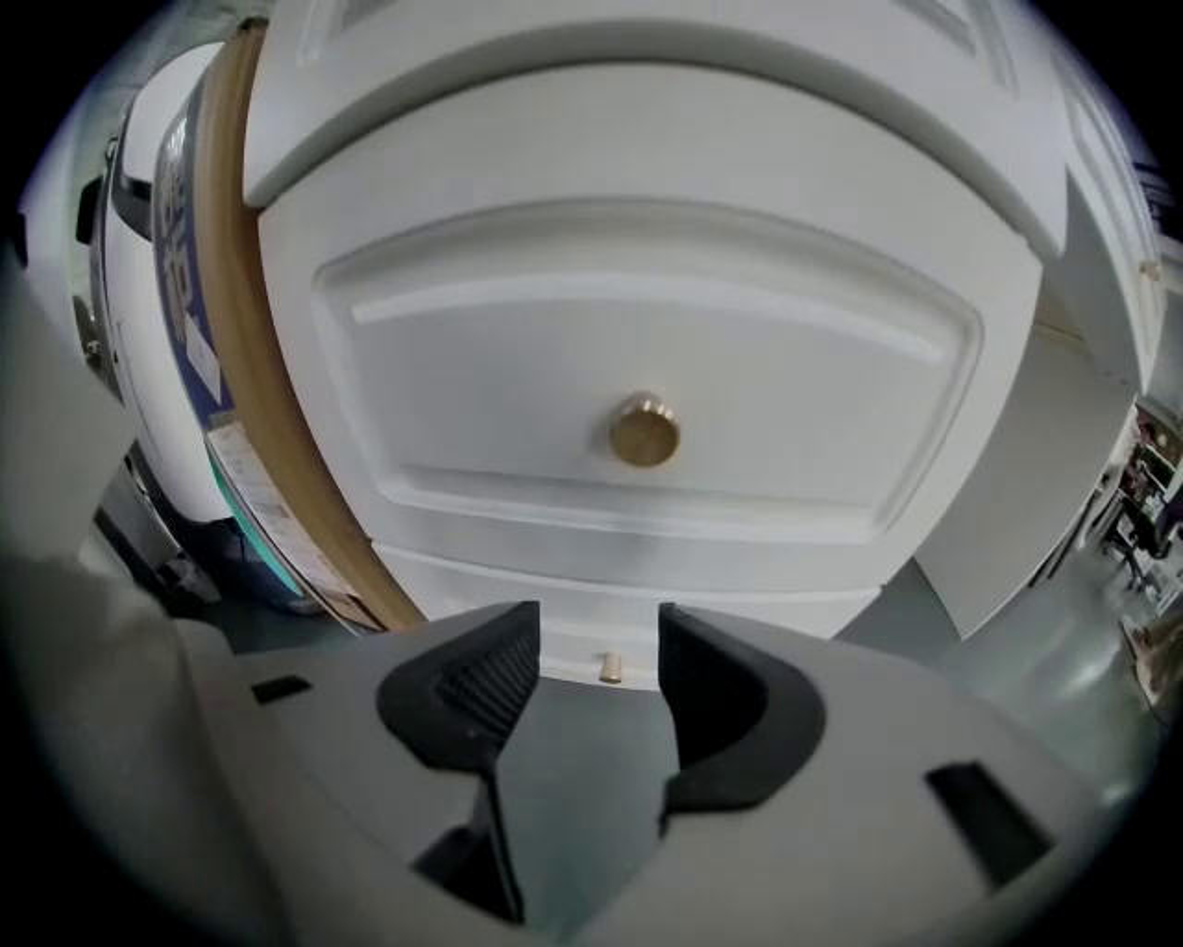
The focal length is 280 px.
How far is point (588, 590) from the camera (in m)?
0.160
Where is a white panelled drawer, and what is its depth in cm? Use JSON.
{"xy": [777, 372], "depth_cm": 7.8}
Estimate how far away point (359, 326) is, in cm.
8.5
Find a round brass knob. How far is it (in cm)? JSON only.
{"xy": [646, 435], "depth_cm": 7.2}
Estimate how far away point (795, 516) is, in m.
0.111
